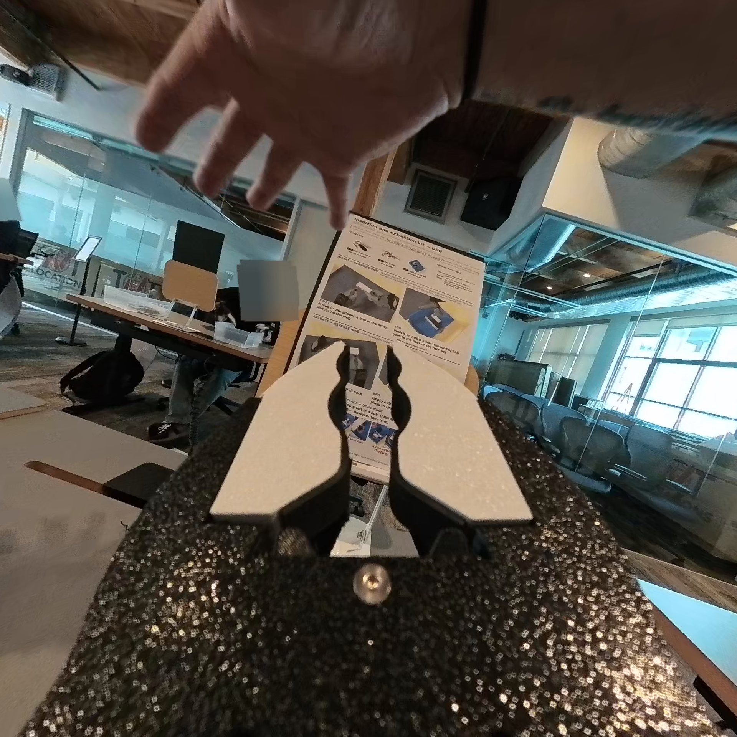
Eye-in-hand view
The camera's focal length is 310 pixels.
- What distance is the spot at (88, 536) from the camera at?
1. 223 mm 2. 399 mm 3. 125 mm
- 2
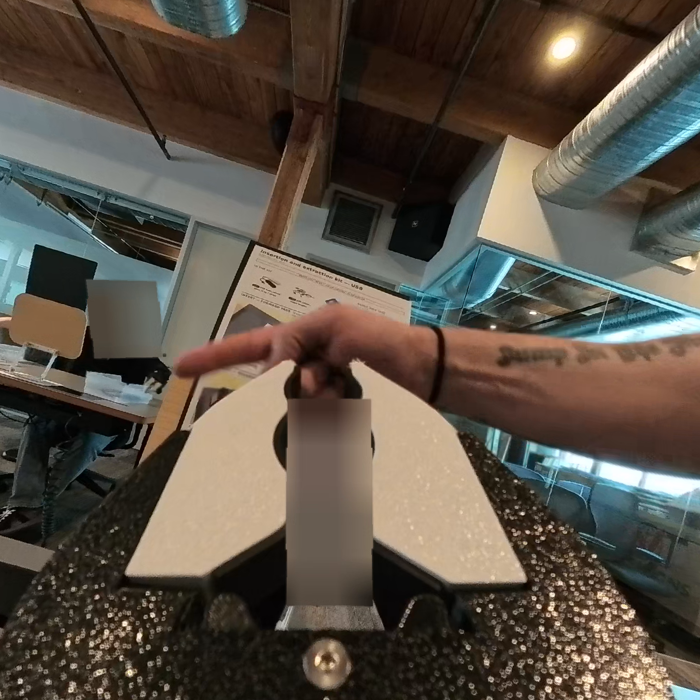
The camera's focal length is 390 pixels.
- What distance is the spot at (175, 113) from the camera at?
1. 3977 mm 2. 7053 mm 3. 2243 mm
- 1
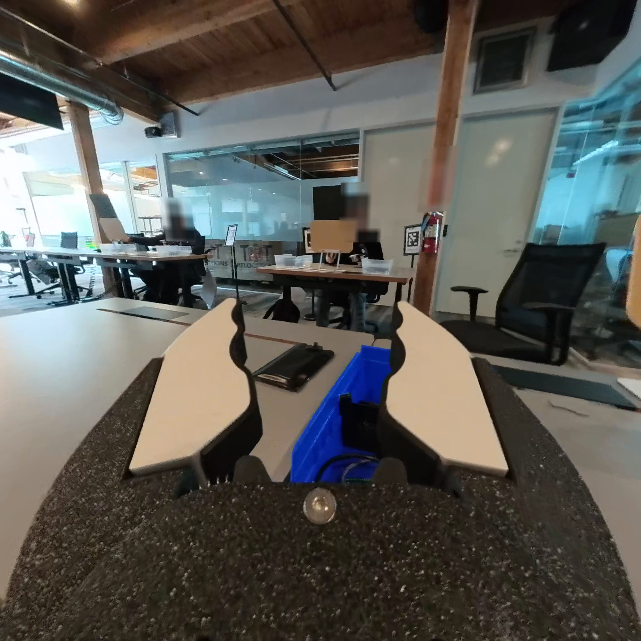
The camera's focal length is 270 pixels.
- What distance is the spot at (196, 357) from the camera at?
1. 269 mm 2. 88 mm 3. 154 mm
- 2
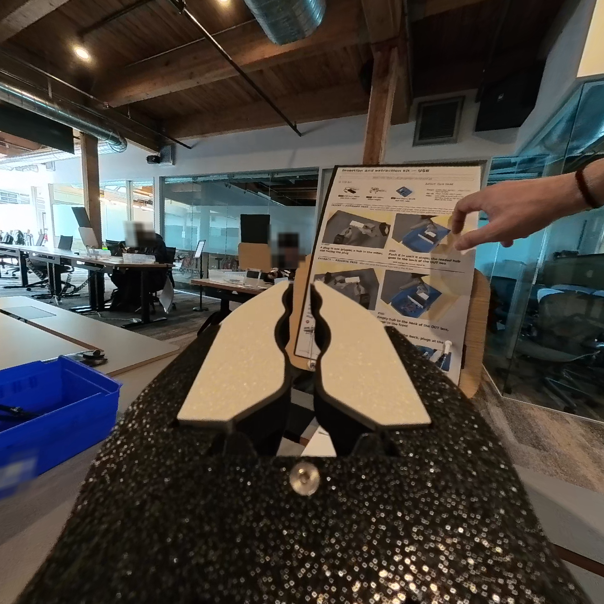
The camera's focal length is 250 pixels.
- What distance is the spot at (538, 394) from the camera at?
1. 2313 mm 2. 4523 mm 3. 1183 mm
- 1
